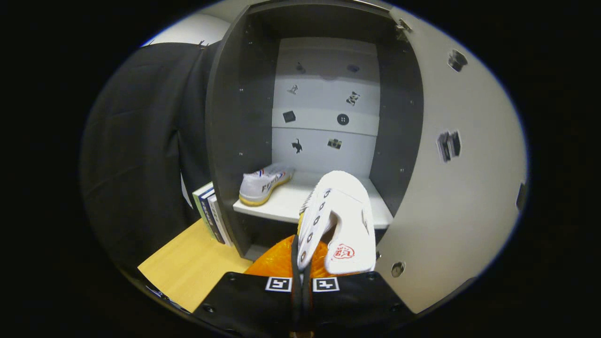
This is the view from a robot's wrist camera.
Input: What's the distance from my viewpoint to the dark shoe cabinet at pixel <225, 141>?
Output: 24.5cm
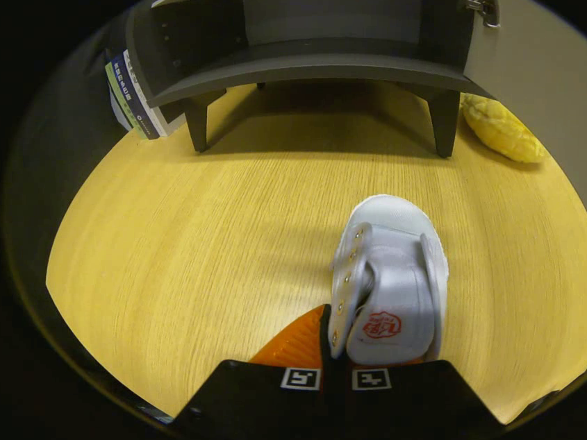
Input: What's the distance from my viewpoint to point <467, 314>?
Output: 12.7cm
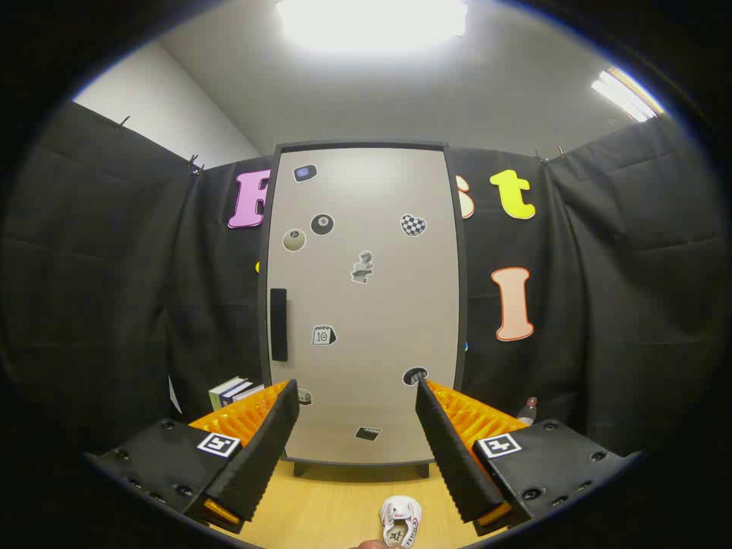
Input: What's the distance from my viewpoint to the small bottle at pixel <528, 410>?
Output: 65.4cm
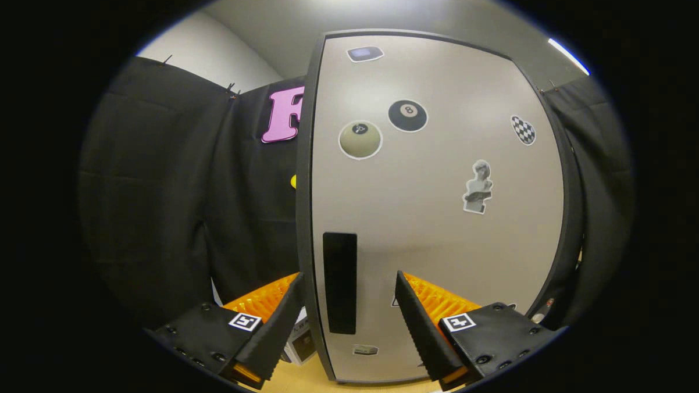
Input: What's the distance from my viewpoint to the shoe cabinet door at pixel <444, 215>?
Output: 18.1cm
